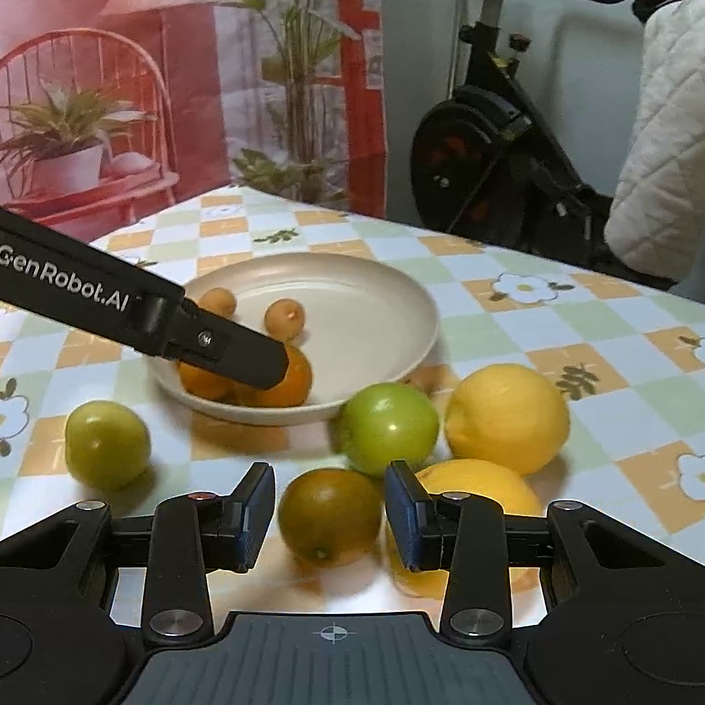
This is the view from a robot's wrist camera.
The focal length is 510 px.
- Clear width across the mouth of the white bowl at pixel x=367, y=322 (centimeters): 18.7
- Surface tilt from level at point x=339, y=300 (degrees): 5
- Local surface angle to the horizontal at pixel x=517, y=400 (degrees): 15
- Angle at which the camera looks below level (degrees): 35
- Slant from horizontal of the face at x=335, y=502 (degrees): 18
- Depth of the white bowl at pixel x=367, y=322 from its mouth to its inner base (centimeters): 2.1
